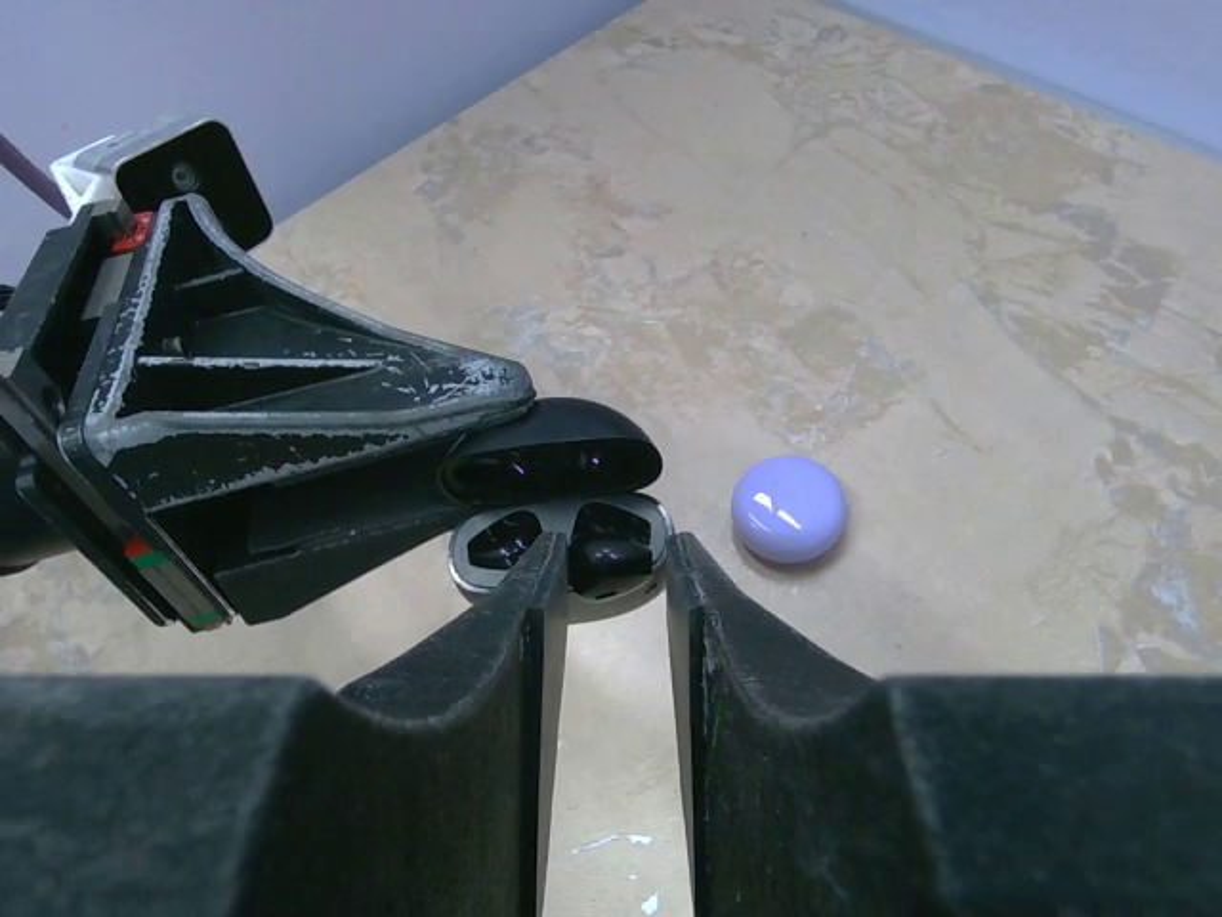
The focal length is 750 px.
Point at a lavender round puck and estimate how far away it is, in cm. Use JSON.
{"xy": [791, 507], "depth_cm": 32.0}
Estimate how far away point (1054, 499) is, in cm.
32.4
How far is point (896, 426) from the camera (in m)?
0.356
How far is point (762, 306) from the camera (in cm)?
40.8
